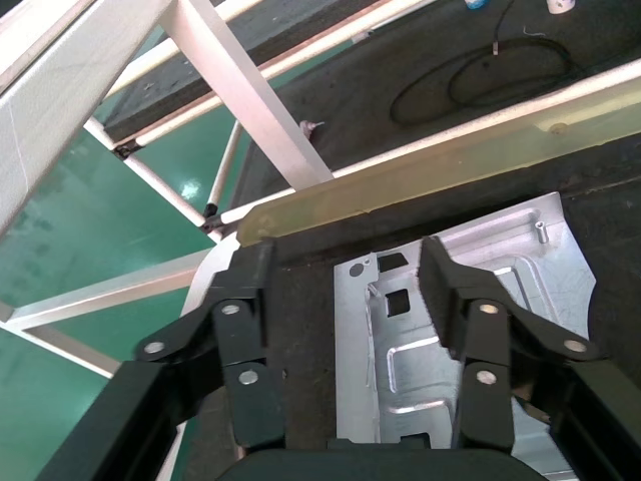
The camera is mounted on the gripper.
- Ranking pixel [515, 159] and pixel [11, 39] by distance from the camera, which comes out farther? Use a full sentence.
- Ranking pixel [515, 159] and pixel [11, 39] by depth, the farther comes out as pixel [515, 159].
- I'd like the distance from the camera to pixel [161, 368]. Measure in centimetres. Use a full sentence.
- By my estimate, pixel [161, 368] is 10 centimeters from the camera.
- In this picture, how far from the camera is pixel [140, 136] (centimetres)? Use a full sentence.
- Relative to the camera, pixel [140, 136] sits at a depth of 66 centimeters.
